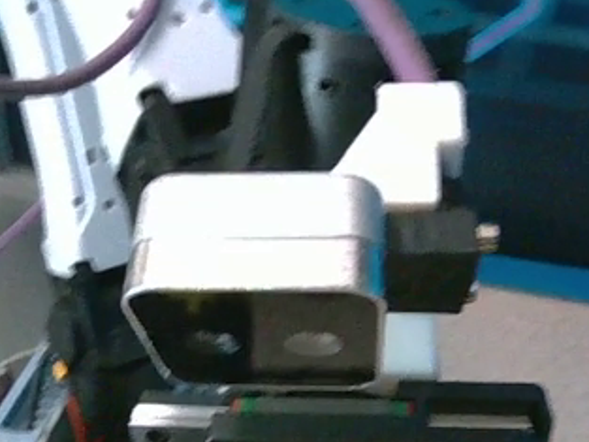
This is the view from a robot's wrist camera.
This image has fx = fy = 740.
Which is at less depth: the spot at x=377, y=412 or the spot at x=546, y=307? the spot at x=377, y=412
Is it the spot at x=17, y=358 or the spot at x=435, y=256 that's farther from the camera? the spot at x=17, y=358
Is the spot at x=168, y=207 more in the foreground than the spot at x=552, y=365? yes
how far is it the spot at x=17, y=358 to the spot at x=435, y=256 52.4 cm
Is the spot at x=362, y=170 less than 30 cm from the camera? yes
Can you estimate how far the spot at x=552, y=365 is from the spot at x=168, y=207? 58.7 cm
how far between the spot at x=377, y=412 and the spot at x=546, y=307 58.9 cm
